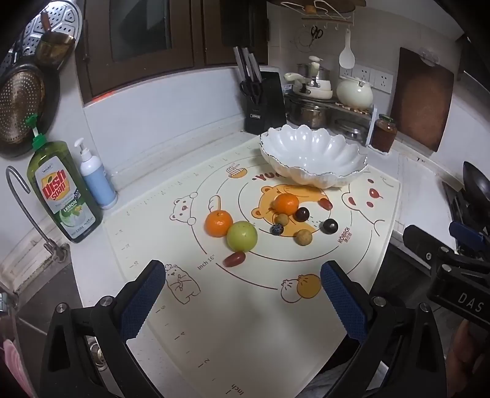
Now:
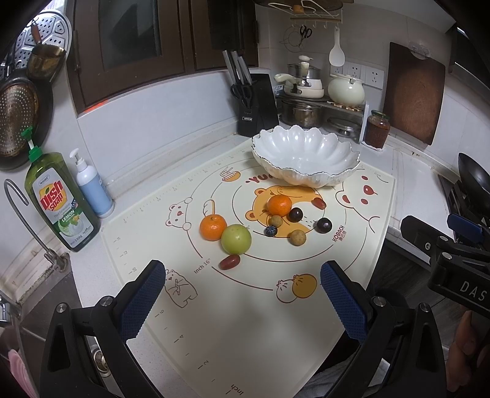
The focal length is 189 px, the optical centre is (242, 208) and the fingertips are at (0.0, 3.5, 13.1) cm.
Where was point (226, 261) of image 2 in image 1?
[231, 258]
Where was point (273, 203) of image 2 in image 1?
[280, 201]
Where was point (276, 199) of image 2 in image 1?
[283, 198]
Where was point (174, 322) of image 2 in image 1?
[175, 318]
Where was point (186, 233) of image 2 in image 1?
[191, 228]
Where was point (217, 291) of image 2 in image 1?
[221, 288]
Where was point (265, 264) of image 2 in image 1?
[270, 263]
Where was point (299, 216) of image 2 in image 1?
[305, 215]
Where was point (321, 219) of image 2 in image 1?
[327, 219]
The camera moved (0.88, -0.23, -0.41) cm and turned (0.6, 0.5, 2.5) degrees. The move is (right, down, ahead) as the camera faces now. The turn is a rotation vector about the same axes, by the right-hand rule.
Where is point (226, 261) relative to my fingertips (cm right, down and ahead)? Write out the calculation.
Same point in image 1: (231, 258)
Lens distortion: small
With the camera's turn undone = (231, 258) rotated by (-0.6, -0.5, -2.5) degrees = (232, 261)
Disparity in x = 232 - 226 = 6 px, too small to triangulate
Depth ≈ 28.0 cm
Right of the camera ≈ -2.5 cm
Down from the camera ≈ 8.2 cm
From the fingertips = (right, down, depth) - fingertips = (-2.5, 8.2, 28.0) - (0.0, 3.5, 13.1) = (-2.5, 4.7, 14.9) cm
Between the fingers? no
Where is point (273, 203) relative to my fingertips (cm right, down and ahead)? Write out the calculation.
Same point in image 1: (280, 201)
Lens distortion: small
With the camera's turn undone = (280, 201) rotated by (-0.6, -0.5, -2.5) degrees = (278, 201)
Disparity in x = 278 - 273 = 5 px, too small to triangulate
Depth ≈ 34.3 cm
Right of the camera = (x - centre x) * depth / focal length = (273 - 242) * 34.3 / 189 = 5.6 cm
Down from the camera = (y - centre y) * depth / focal length = (203 - 208) * 34.3 / 189 = -0.9 cm
From the fingertips = (right, down, depth) - fingertips = (5.6, -0.9, 34.3) - (0.0, 3.5, 13.1) = (5.6, -4.4, 21.2) cm
Between the fingers? no
